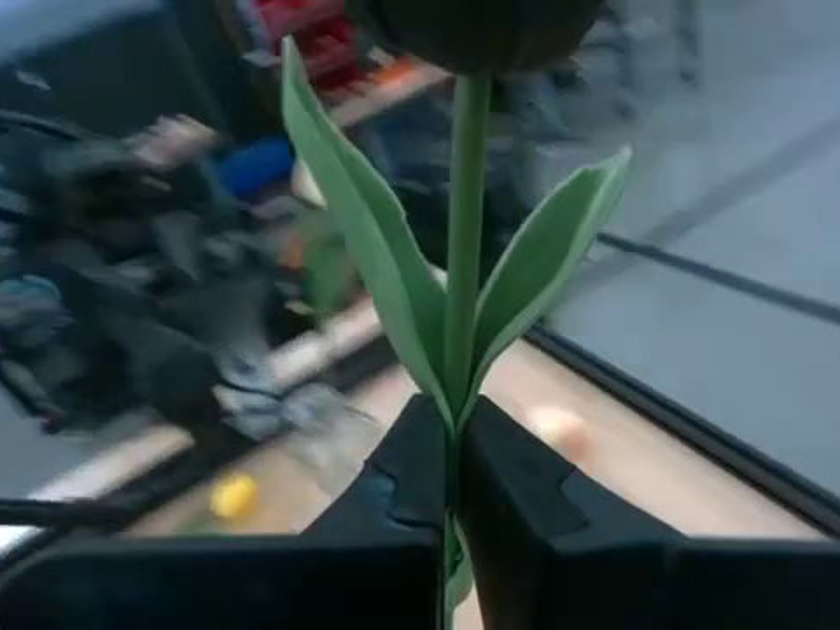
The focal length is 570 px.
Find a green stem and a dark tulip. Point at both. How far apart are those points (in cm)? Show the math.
Green stem: pixel (473, 86), depth ≈ 7.9 cm
Dark tulip: pixel (473, 35), depth ≈ 7.4 cm
Offset in the image plane ≈ 0.5 cm
Depth offset = 7.9 - 7.4 = 0.5 cm
Straight-line distance = sqrt(offset in the image plane^2 + depth offset^2) = sqrt(0.5^2 + 0.5^2) = 0.7 cm
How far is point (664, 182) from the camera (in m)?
2.776
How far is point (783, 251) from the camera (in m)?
2.028
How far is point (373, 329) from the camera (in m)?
0.780
